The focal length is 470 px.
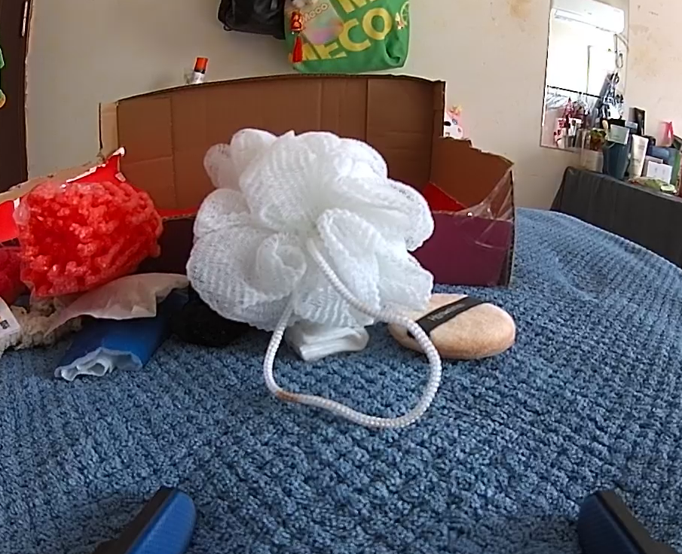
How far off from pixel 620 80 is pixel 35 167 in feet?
6.530

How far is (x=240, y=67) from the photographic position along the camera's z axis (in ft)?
4.166

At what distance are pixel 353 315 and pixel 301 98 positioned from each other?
0.361 metres

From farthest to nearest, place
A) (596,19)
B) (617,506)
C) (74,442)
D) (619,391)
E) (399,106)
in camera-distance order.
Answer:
(596,19)
(399,106)
(619,391)
(74,442)
(617,506)

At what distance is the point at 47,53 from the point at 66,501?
1.723 m

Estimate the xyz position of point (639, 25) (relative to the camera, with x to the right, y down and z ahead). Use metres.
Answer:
(0.951, -0.920, 1.159)

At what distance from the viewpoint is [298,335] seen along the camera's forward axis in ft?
0.568

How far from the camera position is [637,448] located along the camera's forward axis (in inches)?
4.52

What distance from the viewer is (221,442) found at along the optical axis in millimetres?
125

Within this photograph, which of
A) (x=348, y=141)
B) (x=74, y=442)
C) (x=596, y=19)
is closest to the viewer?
(x=74, y=442)

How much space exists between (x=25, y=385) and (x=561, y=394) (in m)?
0.209

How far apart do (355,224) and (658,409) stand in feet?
0.423

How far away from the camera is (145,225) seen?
19.2 centimetres

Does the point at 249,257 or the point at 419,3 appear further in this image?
the point at 419,3

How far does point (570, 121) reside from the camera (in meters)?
1.289

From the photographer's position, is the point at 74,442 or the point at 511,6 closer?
the point at 74,442

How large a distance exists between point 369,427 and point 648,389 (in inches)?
4.41

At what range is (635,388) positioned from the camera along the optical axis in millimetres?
147

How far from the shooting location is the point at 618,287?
26.4cm

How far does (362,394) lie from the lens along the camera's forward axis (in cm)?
14.9

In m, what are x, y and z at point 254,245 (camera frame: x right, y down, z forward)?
(-0.030, -0.011, 0.157)

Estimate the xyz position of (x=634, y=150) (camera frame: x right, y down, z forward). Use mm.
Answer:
(868, -428, 1170)

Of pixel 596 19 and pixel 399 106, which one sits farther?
pixel 596 19
